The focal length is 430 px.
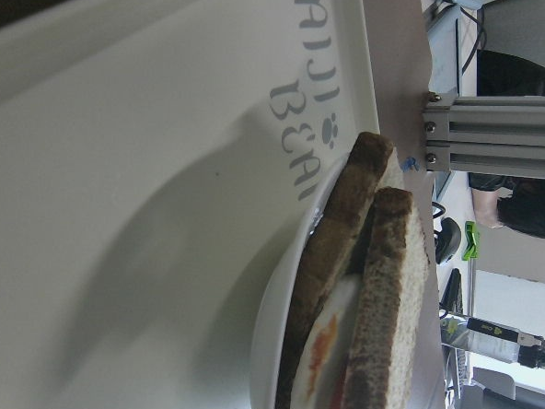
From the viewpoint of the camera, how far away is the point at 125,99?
0.138m

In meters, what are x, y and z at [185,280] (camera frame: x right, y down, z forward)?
(-0.035, 0.031, 0.171)

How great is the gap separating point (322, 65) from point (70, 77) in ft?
0.484

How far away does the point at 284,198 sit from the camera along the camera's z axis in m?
0.223

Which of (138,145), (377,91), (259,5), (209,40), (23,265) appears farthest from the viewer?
(377,91)

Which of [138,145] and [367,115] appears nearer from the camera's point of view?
[138,145]

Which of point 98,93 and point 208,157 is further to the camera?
point 208,157

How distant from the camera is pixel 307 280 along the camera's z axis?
6.47 inches

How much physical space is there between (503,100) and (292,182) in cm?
24.1

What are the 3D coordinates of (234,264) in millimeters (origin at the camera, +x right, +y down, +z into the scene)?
(-18, 28, 196)

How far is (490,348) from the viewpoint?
0.819 meters

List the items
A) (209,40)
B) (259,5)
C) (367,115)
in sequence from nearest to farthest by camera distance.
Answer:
(209,40) → (259,5) → (367,115)

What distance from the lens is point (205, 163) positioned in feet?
0.565

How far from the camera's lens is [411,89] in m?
0.356

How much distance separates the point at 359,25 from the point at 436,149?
191 millimetres

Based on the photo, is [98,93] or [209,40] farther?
[209,40]

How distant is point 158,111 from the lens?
5.91 inches

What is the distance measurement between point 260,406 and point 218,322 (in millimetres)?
49

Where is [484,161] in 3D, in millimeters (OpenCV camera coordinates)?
(189, -38, 385)

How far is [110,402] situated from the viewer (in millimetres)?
148

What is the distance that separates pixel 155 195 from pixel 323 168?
12.4cm

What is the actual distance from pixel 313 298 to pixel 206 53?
102mm

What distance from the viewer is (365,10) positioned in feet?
0.893
